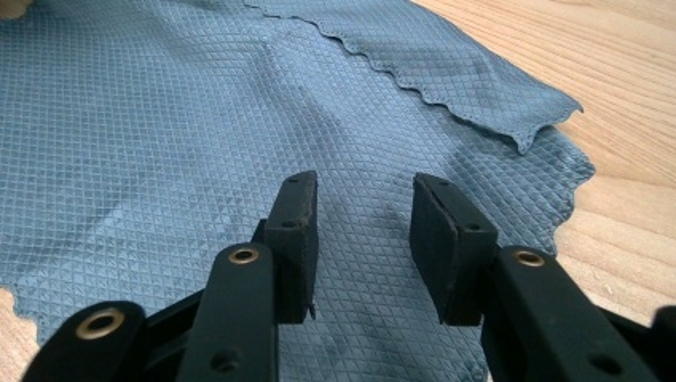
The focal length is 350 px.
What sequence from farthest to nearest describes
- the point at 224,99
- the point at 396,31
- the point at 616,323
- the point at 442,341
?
the point at 396,31, the point at 224,99, the point at 442,341, the point at 616,323

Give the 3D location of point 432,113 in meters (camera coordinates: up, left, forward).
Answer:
(0.028, -0.035, 0.126)

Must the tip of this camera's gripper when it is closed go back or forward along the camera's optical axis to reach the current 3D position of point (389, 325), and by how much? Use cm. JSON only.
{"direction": "back", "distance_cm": 2.9}

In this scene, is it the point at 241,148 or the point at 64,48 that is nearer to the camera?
the point at 241,148

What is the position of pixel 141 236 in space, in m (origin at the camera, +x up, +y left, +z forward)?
(-0.013, 0.054, 0.095)

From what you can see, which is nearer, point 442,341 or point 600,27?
point 442,341

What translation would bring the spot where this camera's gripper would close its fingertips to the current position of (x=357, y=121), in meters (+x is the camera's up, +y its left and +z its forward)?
(0.030, 0.002, 0.007)

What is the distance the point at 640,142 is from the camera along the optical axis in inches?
5.19

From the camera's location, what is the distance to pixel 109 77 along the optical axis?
136 millimetres

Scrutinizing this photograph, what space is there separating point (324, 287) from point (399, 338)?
0.022m

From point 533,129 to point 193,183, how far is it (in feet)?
0.364

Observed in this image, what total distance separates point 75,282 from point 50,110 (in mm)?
71

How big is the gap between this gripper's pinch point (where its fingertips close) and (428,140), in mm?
32

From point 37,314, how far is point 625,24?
0.845 feet

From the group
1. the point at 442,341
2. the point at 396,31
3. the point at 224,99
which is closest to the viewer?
the point at 442,341

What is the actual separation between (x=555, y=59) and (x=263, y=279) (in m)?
0.165

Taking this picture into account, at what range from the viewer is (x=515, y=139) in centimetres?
11.3

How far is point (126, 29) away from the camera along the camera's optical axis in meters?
0.154

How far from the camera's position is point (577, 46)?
16.0 cm

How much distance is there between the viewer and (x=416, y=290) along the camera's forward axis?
0.088 metres

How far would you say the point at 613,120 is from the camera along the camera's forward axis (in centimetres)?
13.7

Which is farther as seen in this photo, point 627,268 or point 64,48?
point 64,48

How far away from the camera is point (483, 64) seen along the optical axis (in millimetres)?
135

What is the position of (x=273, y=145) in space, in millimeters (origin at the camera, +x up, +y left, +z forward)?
(15, 21, 114)

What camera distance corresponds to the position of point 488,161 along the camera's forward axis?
0.109 meters

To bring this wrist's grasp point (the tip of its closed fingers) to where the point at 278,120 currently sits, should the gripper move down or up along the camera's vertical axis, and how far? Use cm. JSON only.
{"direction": "up", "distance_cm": 3.1}

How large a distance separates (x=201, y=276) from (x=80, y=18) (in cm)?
14.4
